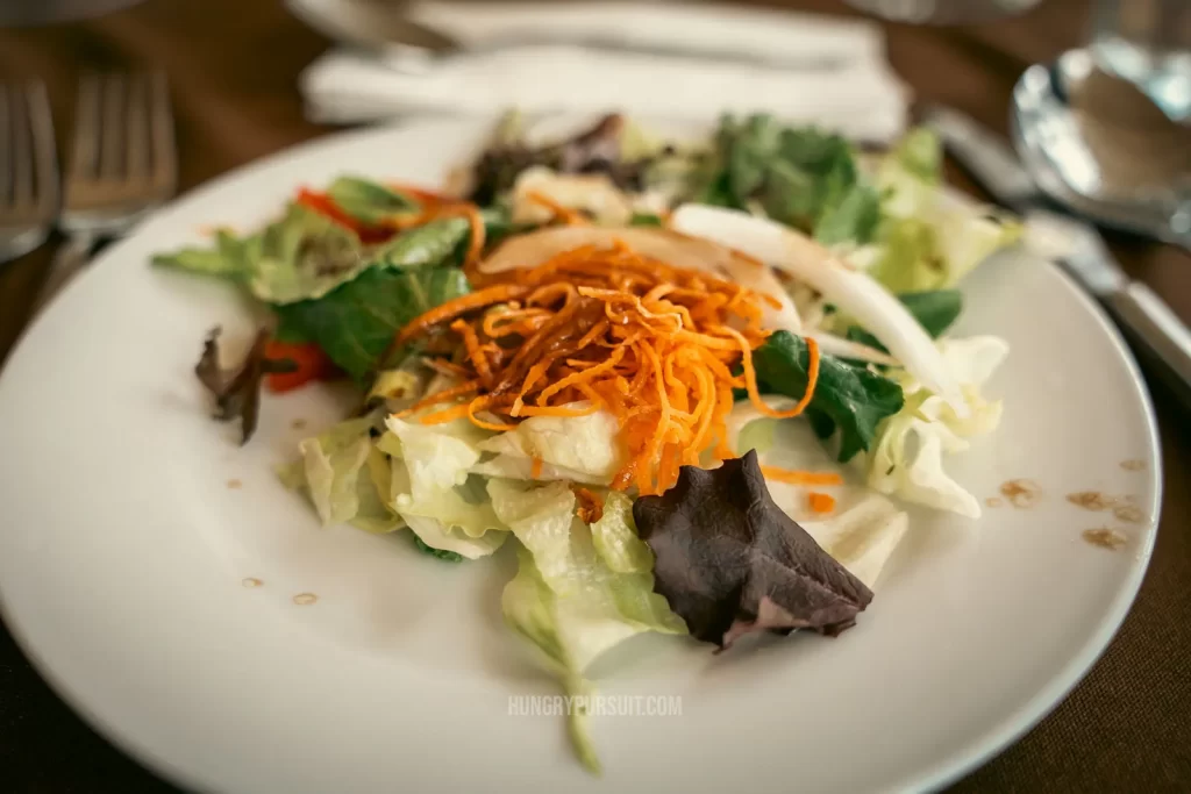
### I'm wondering how far the mixed green salad seen at <632, 371> is from the dark purple lettuce leaf seen at <742, 558>. (in cm)
5.0 centimetres

### Planning a pinch grasp on the mixed green salad seen at <632, 371>: how wide is it in cm?
17.1 centimetres

### How much length does the shredded carrot seen at <612, 356> have in cm?
8.7 centimetres

